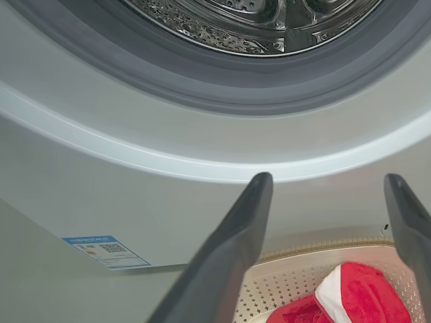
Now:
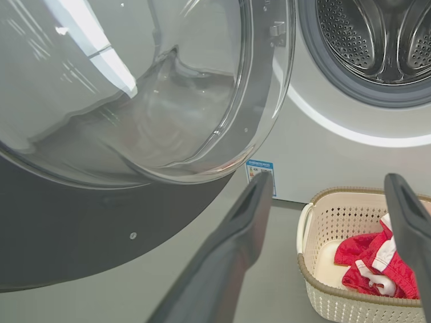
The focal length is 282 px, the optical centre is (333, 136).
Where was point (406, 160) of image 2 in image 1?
[340, 189]
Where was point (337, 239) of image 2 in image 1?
[263, 319]
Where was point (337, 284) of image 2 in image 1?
out of view
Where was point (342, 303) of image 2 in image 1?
out of view
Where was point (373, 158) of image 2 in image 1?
[283, 199]
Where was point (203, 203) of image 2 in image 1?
out of view
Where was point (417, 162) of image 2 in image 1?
[358, 189]
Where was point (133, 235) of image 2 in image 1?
out of view
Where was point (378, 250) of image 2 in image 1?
out of view
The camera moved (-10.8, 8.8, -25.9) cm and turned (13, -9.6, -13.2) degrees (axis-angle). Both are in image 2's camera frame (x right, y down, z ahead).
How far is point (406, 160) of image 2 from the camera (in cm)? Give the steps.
In image 1: (340, 189)
Lens distortion: small
Without the rotation = (340, 189) rotated by (-13, 9.6, 13.2) degrees = (369, 266)
Shift in y = 266 - 160 = 106 px
Pixels from centre = 266 - 136 = 130 px
Depth = (focal length · move down - pixels from centre · move ahead) / shift = (282 · 8.8 - 130 · (-25.9)) / 106 = (2481.6 - (-3367)) / 106 = 5848.6 / 106 = 55.2 cm
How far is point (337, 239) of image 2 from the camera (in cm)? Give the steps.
In image 1: (263, 319)
Lens distortion: small
Without the rotation = (263, 319) rotated by (-13, 9.6, 13.2) degrees = (250, 395)
Shift in y = 395 - 239 = 156 px
Pixels from centre = 395 - 136 = 259 px
Depth = (focal length · move down - pixels from centre · move ahead) / shift = (282 · 8.8 - 259 · (-25.9)) / 156 = (2481.6 - (-6708.1)) / 156 = 9189.7 / 156 = 58.9 cm
